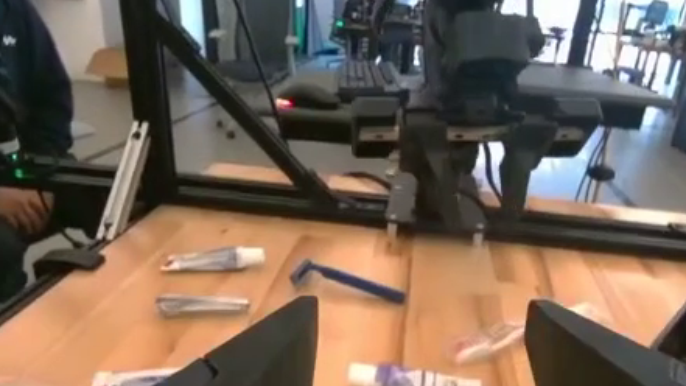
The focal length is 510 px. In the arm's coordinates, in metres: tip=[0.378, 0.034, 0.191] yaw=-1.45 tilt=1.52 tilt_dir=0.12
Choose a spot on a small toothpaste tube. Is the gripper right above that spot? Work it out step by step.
Small toothpaste tube: at (227, 259)
Where the gripper would land: below the picture
Error right in the picture ~ -0.157 m
Error up in the picture ~ 0.372 m
Picture right, in the arm's axes = (cos(yaw), sin(yaw)) = (cos(-1.45), sin(-1.45)) = (0.121, -0.993)
Picture up, in the arm's axes = (-sin(yaw), cos(yaw)) = (0.993, 0.121)
Move = error right * picture right + error up * picture up = -0.157 * (0.121, -0.993) + 0.372 * (0.993, 0.121) = (0.350, 0.201) m
Target = tip + move = (0.378, 0.034) + (0.350, 0.201) = (0.728, 0.235) m
Length of the move = sqrt(0.350**2 + 0.201**2) = 0.404 m
Lined up (within 0.02 m)? 0.404 >= 0.02, so no
